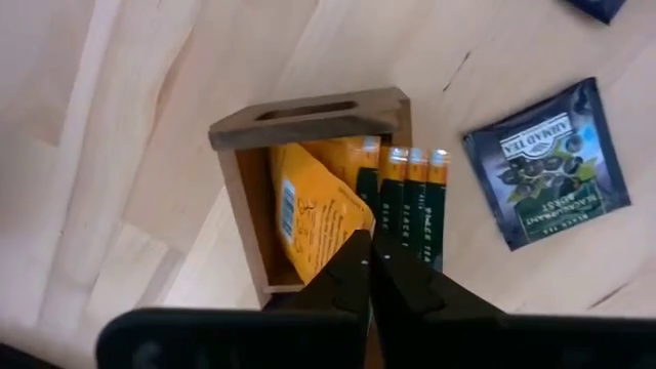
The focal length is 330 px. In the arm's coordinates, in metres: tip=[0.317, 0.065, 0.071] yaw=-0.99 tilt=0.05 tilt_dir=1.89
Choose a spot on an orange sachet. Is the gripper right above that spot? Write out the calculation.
Orange sachet: at (319, 221)
Spot straight below the gripper: (356, 174)
Offset right in the picture ≈ -0.015 m
Offset up in the picture ≈ 0.003 m
Picture right, in the arm's axes = (cos(yaw), sin(yaw)) = (cos(-0.99), sin(-0.99)) = (0.549, -0.836)
Picture up, in the arm's axes = (-sin(yaw), cos(yaw)) = (0.836, 0.549)
Move = offset right × picture right + offset up × picture up = -0.015 × (0.549, -0.836) + 0.003 × (0.836, 0.549) = (-0.006, 0.014) m
Goal = tip + move = (0.317, 0.065) + (-0.006, 0.014) = (0.311, 0.079) m
Length of the move = √((-0.006)² + 0.014²) = 0.015 m
Lined up (within 0.02 m)? 0.015 < 0.02, so yes
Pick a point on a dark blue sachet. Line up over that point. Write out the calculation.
Dark blue sachet: at (546, 163)
Spot straight below the gripper: (356, 174)
Offset right in the picture ≈ 0.099 m
Offset up in the picture ≈ 0.009 m
Picture right, in the arm's axes = (cos(yaw), sin(yaw)) = (cos(-0.99), sin(-0.99)) = (0.549, -0.836)
Picture up, in the arm's axes = (-sin(yaw), cos(yaw)) = (0.836, 0.549)
Move = offset right × picture right + offset up × picture up = 0.099 × (0.549, -0.836) + 0.009 × (0.836, 0.549) = (0.062, -0.078) m
Goal = tip + move = (0.317, 0.065) + (0.062, -0.078) = (0.379, -0.013) m
Length of the move = √(0.062² + (-0.078)²) = 0.100 m
Already lined up (within 0.02 m)? 0.100 ≥ 0.02, so no
